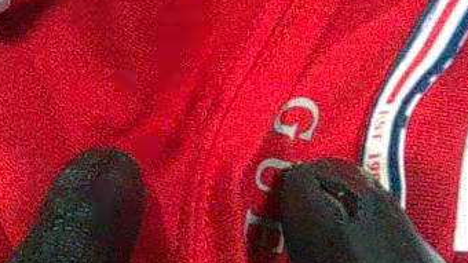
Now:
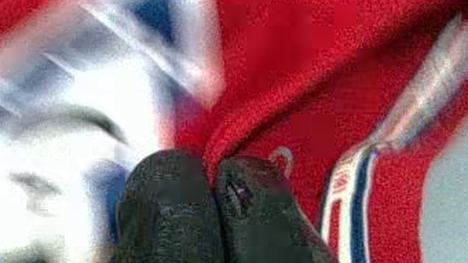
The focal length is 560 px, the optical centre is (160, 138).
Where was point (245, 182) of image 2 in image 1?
on the gripper
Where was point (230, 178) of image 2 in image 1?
on the gripper
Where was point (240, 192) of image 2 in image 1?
on the gripper
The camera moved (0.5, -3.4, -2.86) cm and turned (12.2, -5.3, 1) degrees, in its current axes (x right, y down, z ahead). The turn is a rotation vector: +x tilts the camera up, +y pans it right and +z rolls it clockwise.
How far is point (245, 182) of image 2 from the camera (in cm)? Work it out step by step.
Match in image 1: it moves with the camera, so can't triangulate
Depth ~ 7.9 cm
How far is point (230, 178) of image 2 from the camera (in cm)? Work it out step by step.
Match in image 1: it moves with the camera, so can't triangulate
Depth ~ 8.3 cm
